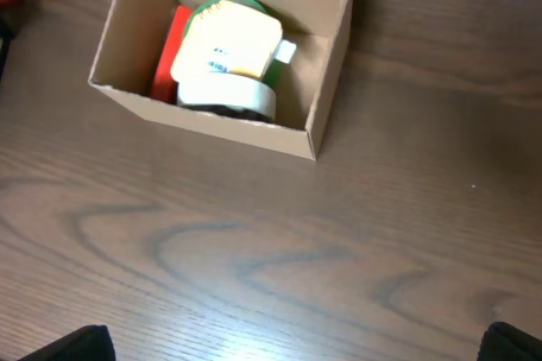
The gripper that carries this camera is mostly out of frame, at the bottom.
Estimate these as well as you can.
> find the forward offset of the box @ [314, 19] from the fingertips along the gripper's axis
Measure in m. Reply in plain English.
Approx. 0.352 metres.
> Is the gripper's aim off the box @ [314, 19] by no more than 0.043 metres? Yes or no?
no
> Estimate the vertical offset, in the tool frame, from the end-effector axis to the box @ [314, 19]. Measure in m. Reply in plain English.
Go 0.087 metres up.
